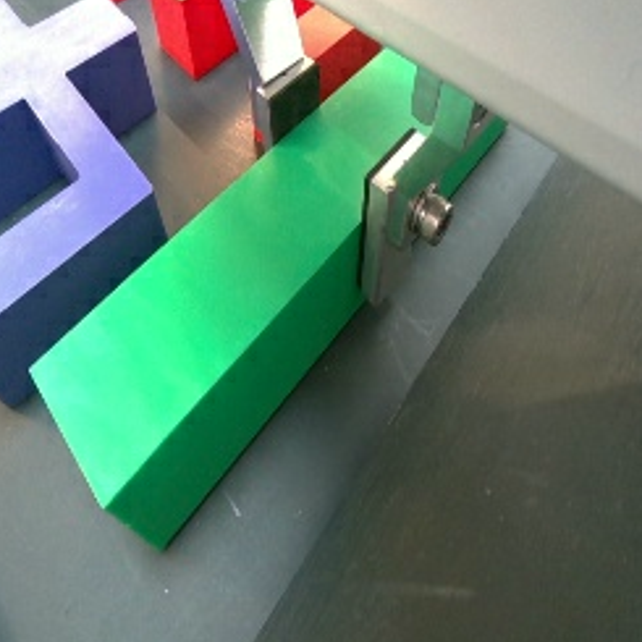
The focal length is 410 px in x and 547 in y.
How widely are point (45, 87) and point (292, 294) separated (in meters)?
0.116

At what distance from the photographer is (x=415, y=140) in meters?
0.124

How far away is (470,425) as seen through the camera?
10.6 cm

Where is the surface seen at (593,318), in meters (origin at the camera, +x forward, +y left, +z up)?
(0.105, -0.069, 0.001)

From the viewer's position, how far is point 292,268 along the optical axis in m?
0.125

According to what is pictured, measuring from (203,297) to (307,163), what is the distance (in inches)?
2.09

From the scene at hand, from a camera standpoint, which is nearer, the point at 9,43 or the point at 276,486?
the point at 276,486

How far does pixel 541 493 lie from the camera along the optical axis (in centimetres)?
8.3

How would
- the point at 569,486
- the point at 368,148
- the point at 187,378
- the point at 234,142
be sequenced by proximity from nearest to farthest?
1. the point at 569,486
2. the point at 187,378
3. the point at 368,148
4. the point at 234,142

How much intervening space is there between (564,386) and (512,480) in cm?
2.3

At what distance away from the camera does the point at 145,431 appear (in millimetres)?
105

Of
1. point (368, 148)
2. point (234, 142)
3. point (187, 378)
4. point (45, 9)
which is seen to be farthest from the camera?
point (45, 9)

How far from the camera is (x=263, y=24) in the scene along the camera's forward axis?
13.8 cm

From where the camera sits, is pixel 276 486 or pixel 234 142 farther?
pixel 234 142

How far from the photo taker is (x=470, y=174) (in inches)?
7.16

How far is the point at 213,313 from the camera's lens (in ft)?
0.390

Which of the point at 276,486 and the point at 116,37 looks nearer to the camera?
the point at 276,486

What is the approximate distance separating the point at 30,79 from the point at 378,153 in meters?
0.133

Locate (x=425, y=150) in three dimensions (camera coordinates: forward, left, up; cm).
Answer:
(11.9, -3.1, 3.7)

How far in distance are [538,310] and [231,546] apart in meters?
0.103

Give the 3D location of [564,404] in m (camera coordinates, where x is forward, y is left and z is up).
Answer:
(0.093, -0.055, -0.014)

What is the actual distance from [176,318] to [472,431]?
0.278 ft

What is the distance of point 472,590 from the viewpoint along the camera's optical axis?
7.9 centimetres
